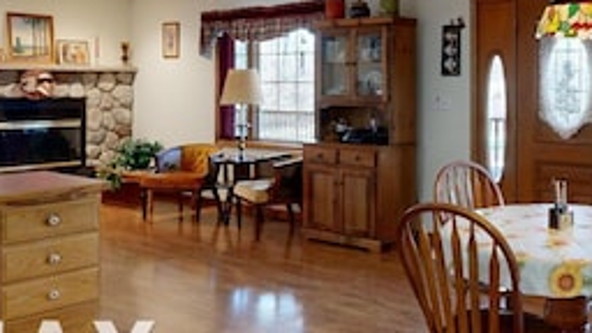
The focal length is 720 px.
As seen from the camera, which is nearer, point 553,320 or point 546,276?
point 546,276

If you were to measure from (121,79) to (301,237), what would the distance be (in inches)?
148

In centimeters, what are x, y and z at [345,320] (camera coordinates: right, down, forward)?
(30, 85, 421)

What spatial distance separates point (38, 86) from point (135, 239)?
2.68 meters

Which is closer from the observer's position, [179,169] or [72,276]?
[72,276]

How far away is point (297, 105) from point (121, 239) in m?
1.99

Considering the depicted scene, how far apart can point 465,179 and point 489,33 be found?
2.04 m

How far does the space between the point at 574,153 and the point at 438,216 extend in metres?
2.94

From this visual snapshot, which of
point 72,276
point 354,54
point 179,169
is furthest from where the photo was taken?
point 179,169

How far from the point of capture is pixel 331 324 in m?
4.16

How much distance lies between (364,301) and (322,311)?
0.28 metres

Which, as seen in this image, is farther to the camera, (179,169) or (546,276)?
(179,169)

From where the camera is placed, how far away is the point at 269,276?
17.3 feet

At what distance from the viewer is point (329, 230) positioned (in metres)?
6.20

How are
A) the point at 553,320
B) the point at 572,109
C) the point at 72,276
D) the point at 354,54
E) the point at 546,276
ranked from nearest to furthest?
the point at 546,276, the point at 553,320, the point at 72,276, the point at 572,109, the point at 354,54

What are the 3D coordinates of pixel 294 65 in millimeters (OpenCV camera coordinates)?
(10, -1010, 7356)

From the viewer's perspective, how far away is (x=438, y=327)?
8.44 feet

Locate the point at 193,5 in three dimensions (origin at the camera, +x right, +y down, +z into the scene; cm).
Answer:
(-109, -179, 831)

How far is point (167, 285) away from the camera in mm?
5144

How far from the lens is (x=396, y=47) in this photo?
19.1 ft

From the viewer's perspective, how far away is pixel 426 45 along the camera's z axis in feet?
19.4

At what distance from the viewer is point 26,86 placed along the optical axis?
8427mm

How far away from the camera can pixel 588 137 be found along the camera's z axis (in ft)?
15.9
